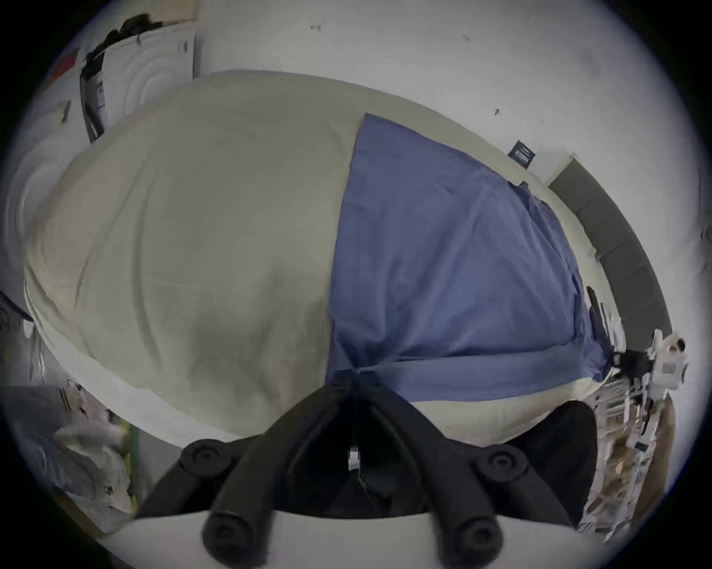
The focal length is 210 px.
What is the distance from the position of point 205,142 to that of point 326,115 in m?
0.23

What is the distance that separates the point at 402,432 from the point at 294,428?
37mm

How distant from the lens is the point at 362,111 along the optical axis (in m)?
0.38

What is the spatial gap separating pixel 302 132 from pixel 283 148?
62 mm

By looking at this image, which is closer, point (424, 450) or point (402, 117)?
point (424, 450)

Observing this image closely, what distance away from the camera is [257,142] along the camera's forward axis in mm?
230

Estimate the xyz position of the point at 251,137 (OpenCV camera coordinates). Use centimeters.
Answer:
(-15.3, -21.7, 23.3)

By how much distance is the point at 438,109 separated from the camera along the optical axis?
0.77 metres

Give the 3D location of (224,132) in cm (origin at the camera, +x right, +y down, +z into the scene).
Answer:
(-20.4, -23.7, 22.6)

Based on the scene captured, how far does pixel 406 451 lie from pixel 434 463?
0.01 meters

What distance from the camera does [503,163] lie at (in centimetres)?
60.1

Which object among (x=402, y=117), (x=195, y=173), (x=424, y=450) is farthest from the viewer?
(x=402, y=117)

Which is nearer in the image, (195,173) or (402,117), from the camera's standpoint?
(195,173)

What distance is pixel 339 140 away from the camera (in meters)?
0.28

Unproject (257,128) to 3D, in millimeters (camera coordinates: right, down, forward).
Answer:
(-155, -245, 244)

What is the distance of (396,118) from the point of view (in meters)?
0.42

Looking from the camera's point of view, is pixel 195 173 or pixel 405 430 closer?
pixel 405 430

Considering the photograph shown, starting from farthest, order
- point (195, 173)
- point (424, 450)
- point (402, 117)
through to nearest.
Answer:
point (402, 117)
point (195, 173)
point (424, 450)

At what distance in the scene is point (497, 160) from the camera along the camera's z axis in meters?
0.59

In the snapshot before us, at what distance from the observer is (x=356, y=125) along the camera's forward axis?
31.8 centimetres

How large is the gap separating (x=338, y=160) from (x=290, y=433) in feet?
0.98

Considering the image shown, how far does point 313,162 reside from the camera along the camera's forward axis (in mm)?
242
